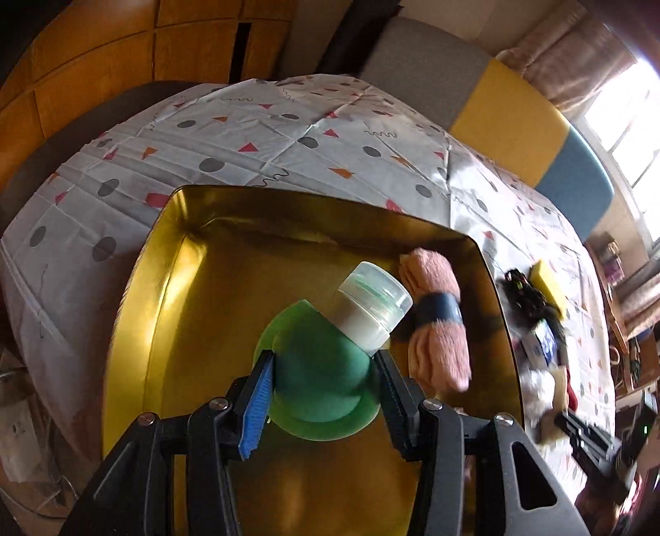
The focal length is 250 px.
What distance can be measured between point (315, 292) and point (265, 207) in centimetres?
8.1

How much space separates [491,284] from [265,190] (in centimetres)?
21.1

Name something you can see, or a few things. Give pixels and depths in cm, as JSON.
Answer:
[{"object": "gold-lined box", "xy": [166, 288], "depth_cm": 17.0}, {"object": "green squeeze bottle", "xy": [320, 367], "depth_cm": 10.5}, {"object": "rolled pink towel", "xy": [437, 325], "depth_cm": 17.3}, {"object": "patterned tabletop", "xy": [289, 144], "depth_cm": 30.4}]

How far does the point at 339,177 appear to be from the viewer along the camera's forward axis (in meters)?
0.289

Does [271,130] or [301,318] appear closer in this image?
[301,318]

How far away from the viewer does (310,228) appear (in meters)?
0.216

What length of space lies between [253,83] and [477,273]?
23.13 inches

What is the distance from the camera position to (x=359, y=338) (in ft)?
0.356

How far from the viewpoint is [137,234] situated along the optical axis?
186mm

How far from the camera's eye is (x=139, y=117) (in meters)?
0.282

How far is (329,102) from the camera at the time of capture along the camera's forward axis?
0.426 metres

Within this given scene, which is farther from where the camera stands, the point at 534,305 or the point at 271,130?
the point at 271,130

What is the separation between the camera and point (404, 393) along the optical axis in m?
0.082

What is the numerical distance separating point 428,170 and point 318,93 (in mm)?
328

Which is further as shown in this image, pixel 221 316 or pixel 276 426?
pixel 221 316

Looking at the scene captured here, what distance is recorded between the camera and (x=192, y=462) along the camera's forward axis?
0.155 feet

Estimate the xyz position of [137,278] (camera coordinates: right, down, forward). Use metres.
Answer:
(-0.114, -0.006, 0.124)

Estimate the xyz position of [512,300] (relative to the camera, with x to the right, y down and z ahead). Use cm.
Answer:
(25.5, 1.7, 27.6)
